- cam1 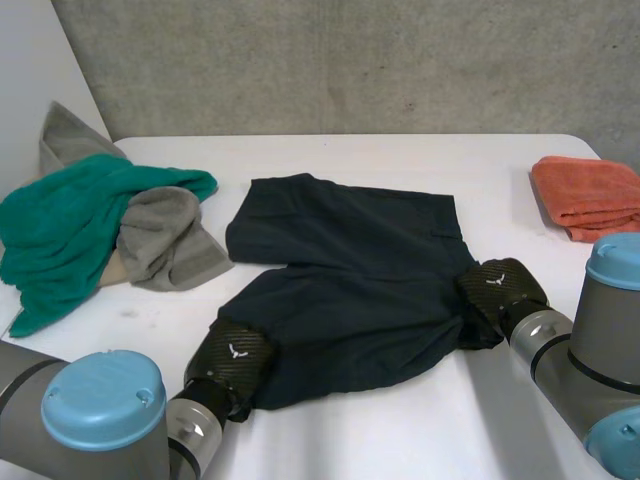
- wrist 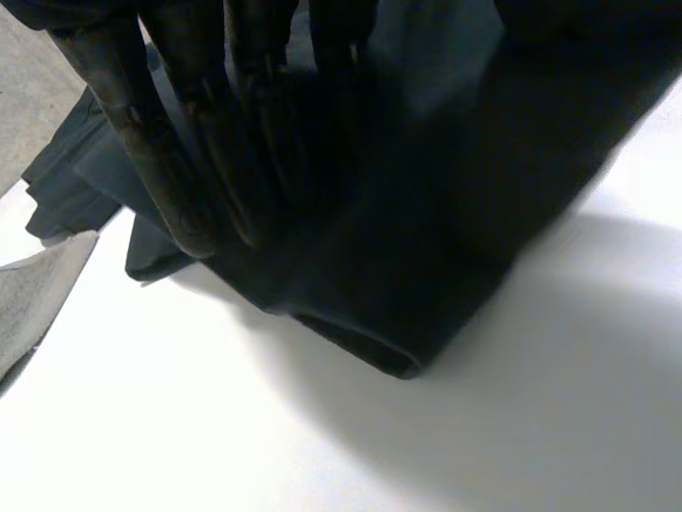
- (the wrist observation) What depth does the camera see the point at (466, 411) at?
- 11.9 centimetres
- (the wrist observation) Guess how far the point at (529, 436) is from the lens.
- 11.0 centimetres
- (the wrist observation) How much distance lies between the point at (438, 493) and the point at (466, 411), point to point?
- 2.1 centimetres
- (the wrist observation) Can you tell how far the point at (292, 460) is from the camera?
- 13.0 centimetres
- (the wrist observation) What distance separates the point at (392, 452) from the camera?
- 12.0 centimetres
